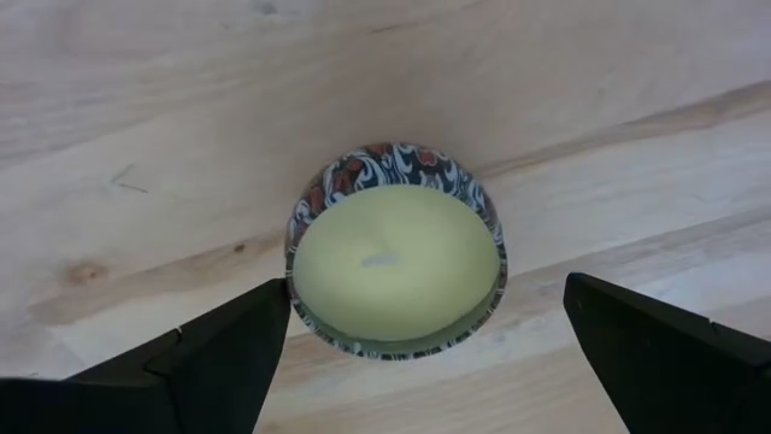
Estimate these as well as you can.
fingers to the white candle how far
Measure in cm. Roughly is fine. Digits only. 1
